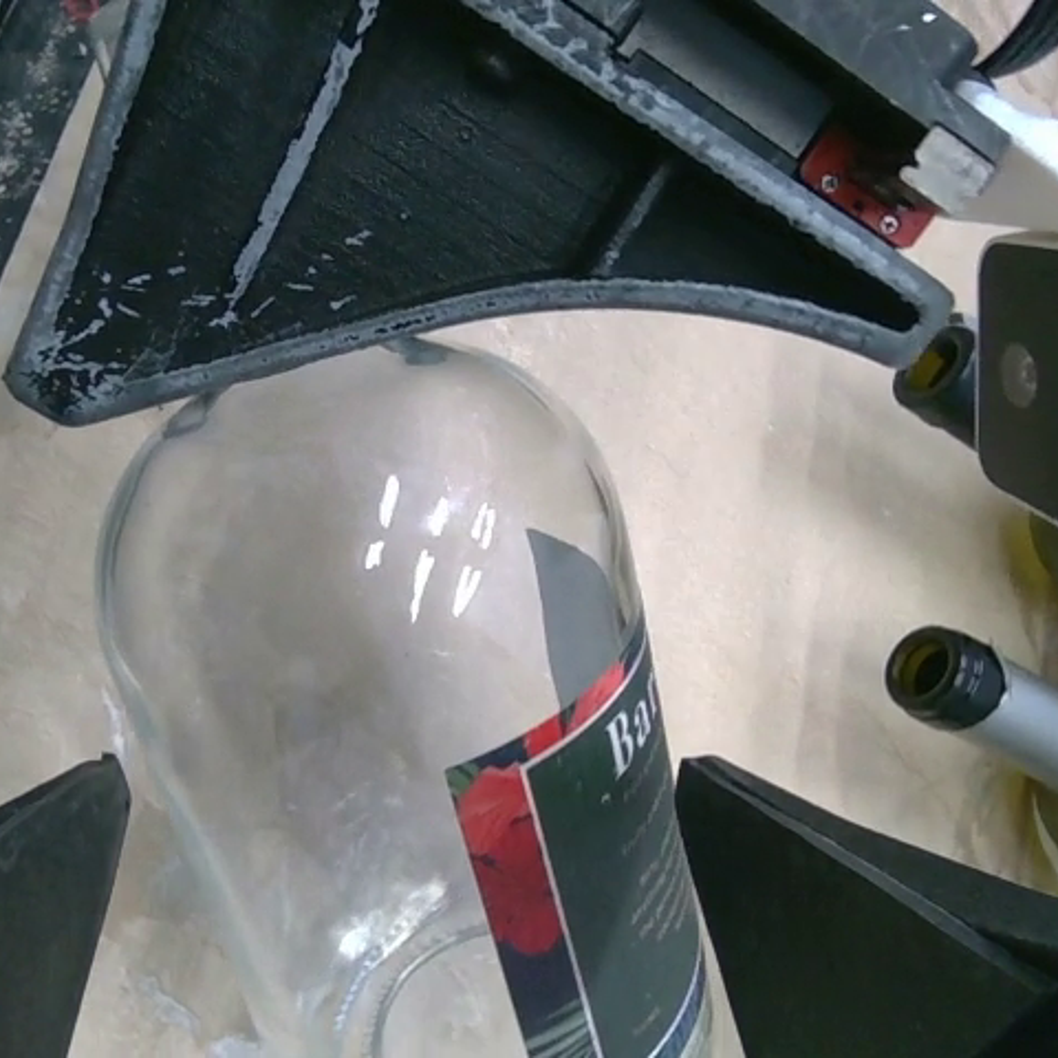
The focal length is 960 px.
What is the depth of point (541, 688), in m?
0.14
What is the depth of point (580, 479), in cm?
15.9
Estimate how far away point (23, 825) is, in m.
0.11
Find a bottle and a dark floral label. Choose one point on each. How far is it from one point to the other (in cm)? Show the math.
Bottle: at (375, 644), depth ≈ 13.9 cm
Dark floral label: at (565, 794), depth ≈ 14.1 cm
Difference in the image plane ≈ 3.6 cm
Depth difference = 14.1 − 13.9 = 0.2 cm
Distance = √(difference in the image plane² + depth difference²) = √(3.6² + 0.2²) = 3.6 cm
